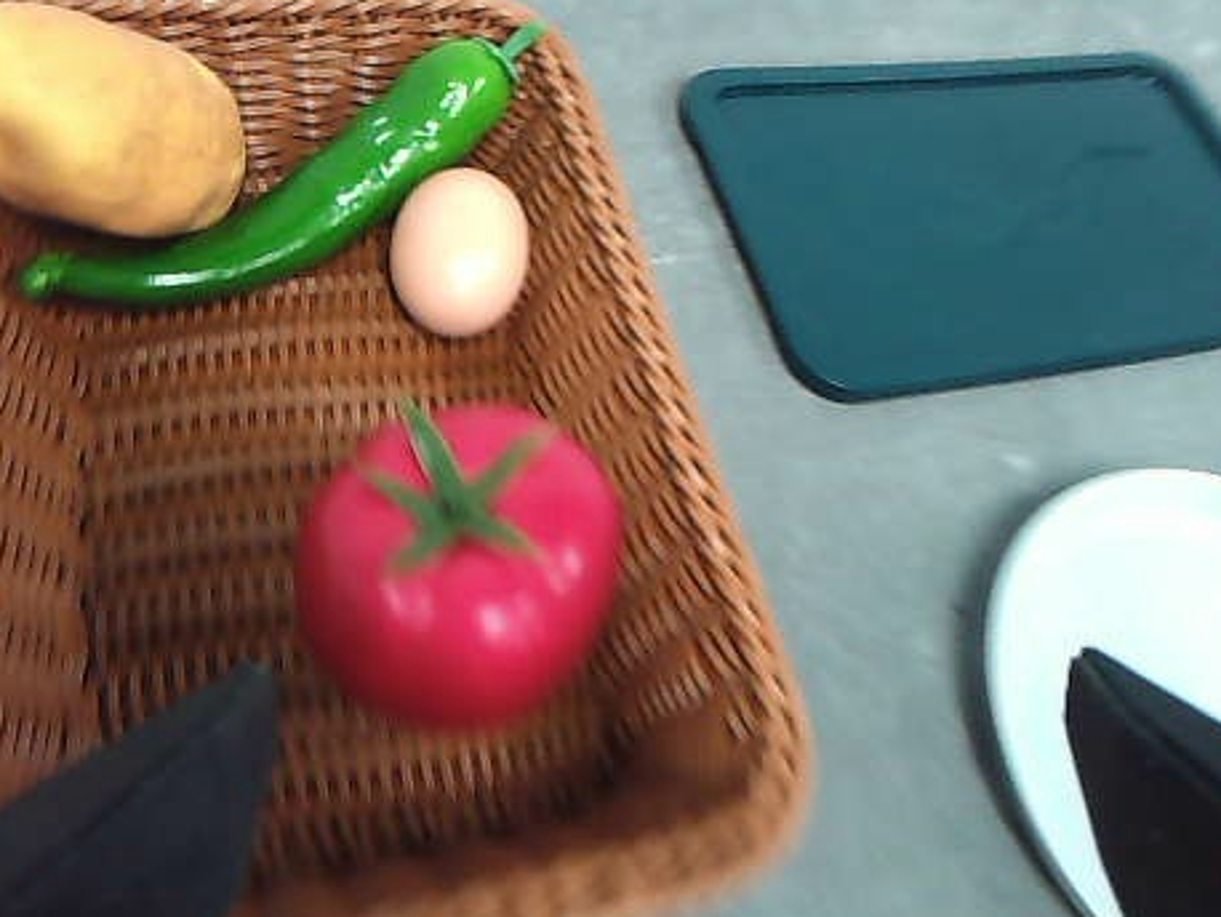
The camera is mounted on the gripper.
The egg or the tomato at pixel 457,555: which is more compact in the real world?
egg

Direction check: does moving the green pepper to the brown wicker basket at pixel 97,475 mean going left or right in the image?
left

Going by the photo, to move the brown wicker basket at pixel 97,475 to where the egg is, would you go right or left?
right

In the image, to move the egg to the brown wicker basket at pixel 97,475, is the direction down or up?
down

